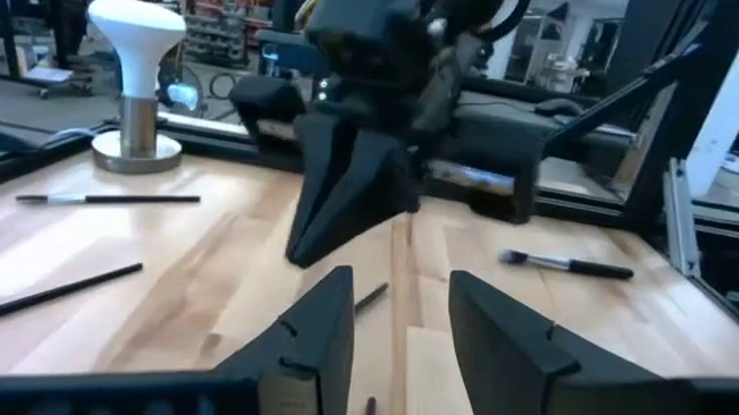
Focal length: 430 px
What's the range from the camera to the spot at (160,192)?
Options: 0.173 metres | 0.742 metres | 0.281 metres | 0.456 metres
0.456 metres
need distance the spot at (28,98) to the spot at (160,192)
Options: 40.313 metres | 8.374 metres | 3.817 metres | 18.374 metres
3.817 metres
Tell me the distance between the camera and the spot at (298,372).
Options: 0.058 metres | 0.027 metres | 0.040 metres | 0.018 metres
0.058 metres
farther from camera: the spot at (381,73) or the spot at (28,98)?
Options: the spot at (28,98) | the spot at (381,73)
the spot at (28,98)
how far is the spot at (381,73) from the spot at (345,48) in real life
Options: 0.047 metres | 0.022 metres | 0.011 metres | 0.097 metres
0.022 metres
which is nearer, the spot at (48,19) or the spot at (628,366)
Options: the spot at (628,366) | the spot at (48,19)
the spot at (628,366)
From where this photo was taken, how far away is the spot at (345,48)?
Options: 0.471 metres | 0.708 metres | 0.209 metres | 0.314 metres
0.209 metres
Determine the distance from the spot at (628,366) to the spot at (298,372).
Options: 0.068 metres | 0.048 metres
0.048 metres
